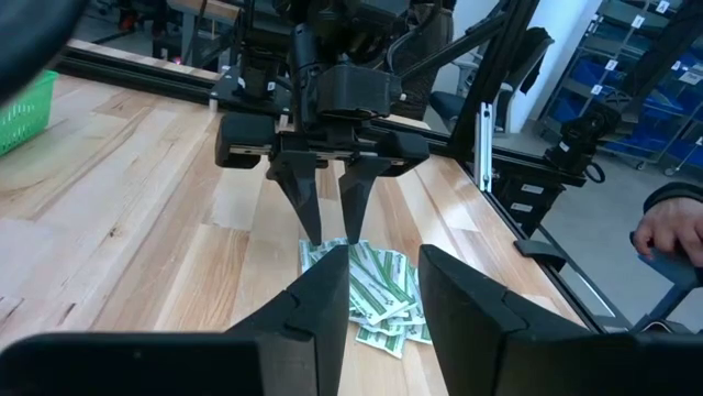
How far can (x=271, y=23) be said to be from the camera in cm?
47.8

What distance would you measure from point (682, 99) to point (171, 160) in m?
4.857

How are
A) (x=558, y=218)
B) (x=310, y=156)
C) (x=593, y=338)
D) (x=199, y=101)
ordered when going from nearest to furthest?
1. (x=593, y=338)
2. (x=310, y=156)
3. (x=199, y=101)
4. (x=558, y=218)

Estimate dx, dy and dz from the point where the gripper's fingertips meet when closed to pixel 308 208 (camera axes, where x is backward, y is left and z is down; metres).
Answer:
(-0.172, 0.046, -0.014)

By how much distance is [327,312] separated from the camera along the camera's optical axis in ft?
0.219

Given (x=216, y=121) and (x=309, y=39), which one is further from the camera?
(x=216, y=121)

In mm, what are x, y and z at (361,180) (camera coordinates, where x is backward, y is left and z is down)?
(-303, -7, -17)

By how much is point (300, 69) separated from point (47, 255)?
0.736ft

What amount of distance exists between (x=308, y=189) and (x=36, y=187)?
0.230m

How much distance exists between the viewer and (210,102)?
1.727ft

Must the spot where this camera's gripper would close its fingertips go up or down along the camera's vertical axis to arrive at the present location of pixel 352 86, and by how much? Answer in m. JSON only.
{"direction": "up", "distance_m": 0.097}

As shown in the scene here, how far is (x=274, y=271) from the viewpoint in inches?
11.25

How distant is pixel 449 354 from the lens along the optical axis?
82 mm

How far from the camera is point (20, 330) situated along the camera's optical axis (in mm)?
196

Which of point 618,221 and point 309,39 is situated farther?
point 618,221

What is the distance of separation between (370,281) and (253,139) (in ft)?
0.483

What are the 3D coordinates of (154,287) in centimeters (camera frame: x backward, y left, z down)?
(-24.2, 13.7, 5.9)

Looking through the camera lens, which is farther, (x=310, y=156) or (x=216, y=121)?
(x=216, y=121)

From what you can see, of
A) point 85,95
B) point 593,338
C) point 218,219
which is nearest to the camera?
point 593,338

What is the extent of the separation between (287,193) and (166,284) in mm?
109

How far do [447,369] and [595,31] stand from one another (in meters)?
4.580

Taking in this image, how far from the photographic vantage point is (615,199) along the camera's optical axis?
3.185m

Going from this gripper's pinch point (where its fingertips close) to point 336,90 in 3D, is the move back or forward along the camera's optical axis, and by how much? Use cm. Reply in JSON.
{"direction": "forward", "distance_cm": 13.4}

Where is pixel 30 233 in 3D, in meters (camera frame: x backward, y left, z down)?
(-0.252, 0.232, 0.023)

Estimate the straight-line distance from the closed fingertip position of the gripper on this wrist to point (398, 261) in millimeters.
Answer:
218

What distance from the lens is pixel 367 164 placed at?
304 mm

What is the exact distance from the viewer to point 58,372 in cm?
3.6
